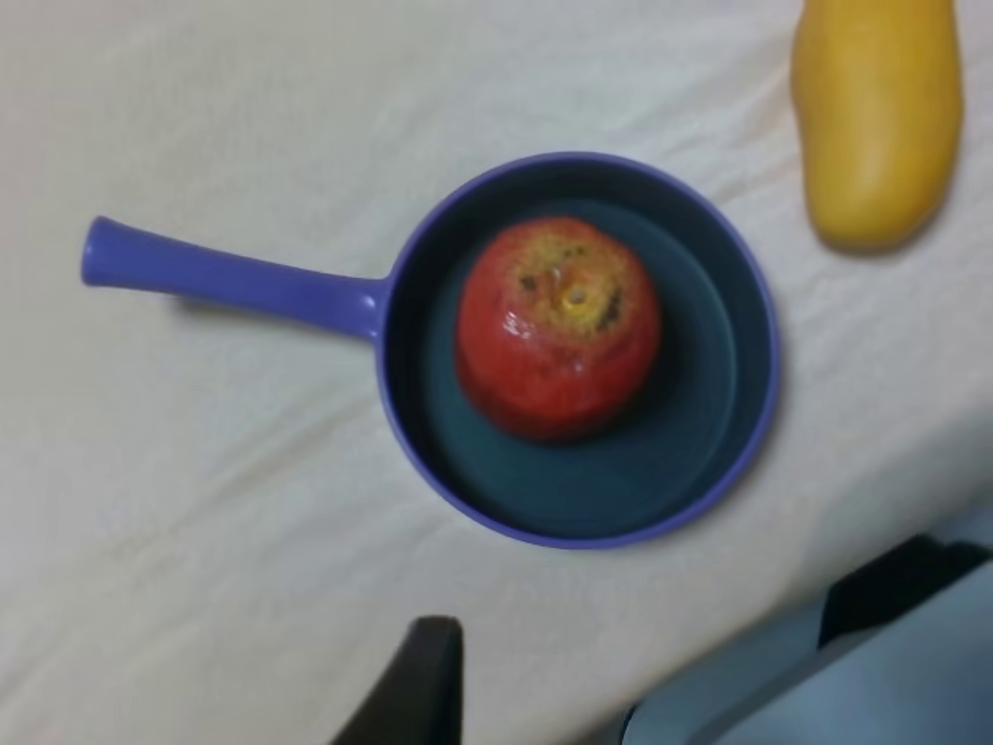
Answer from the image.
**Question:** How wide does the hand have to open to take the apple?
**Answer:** approx. 0.067 meters

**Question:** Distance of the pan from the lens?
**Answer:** approx. 0.352 meters

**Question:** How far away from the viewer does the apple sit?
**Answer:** approx. 0.295 meters

